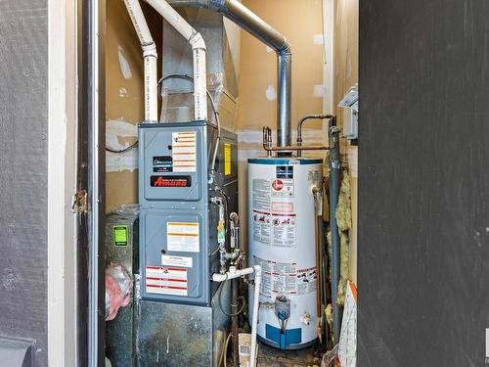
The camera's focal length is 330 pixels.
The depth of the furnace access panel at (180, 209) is 1.91m.
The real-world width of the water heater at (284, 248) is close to 0.46m.
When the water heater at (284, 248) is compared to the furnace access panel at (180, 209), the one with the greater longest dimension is the water heater.
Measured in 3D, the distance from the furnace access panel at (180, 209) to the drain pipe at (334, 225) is 0.94m.
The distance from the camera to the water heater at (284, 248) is 2.29m.
